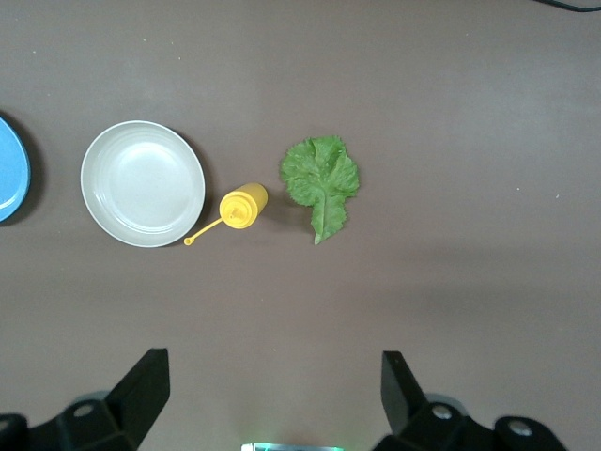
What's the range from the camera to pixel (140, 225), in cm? 59.5 cm.
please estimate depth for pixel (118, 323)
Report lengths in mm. 642 mm.
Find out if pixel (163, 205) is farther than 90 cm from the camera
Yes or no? No.
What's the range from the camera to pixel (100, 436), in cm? 9.4 cm.
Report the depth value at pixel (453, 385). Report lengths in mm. 644 mm.
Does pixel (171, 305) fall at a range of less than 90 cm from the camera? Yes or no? Yes.
